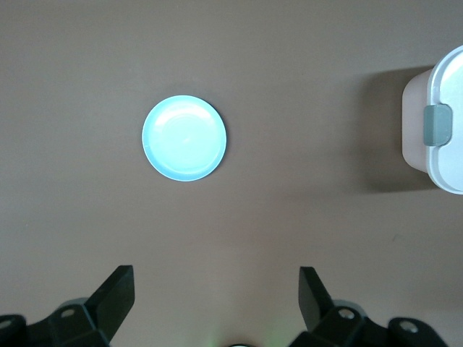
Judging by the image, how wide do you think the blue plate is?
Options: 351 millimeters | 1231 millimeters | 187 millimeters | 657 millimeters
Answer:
187 millimeters
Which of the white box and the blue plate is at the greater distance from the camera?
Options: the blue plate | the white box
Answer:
the blue plate
